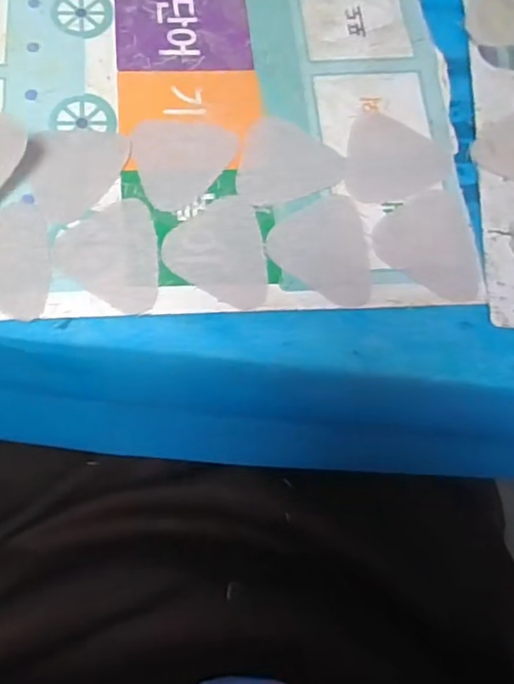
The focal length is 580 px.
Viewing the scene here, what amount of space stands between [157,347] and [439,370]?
15.1 centimetres

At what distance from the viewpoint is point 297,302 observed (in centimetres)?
32.7

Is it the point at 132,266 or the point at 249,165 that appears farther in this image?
the point at 249,165

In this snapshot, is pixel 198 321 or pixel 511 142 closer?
pixel 198 321

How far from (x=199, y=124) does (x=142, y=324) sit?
130mm

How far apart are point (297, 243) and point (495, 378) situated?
126mm

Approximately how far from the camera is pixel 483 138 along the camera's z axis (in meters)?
0.376

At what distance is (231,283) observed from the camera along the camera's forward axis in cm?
32.0

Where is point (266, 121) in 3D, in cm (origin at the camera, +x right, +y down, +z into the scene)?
(0.4, -13.7, 34.8)

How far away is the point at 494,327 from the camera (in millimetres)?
349

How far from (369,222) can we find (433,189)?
0.046m

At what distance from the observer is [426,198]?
359 mm

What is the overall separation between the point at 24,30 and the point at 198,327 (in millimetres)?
222

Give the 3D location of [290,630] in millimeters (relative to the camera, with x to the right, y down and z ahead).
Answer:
(14, 169, 387)

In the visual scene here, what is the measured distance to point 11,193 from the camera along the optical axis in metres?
0.304

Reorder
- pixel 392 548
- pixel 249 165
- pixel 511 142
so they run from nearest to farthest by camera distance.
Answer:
pixel 249 165, pixel 511 142, pixel 392 548

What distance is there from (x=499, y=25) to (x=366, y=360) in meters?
0.255

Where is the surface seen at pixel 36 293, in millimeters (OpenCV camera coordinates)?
(-119, -27, 294)

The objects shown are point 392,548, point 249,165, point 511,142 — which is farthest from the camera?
point 392,548

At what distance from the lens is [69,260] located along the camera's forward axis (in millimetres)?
301

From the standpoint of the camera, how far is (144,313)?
0.305m

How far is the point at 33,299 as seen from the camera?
293mm
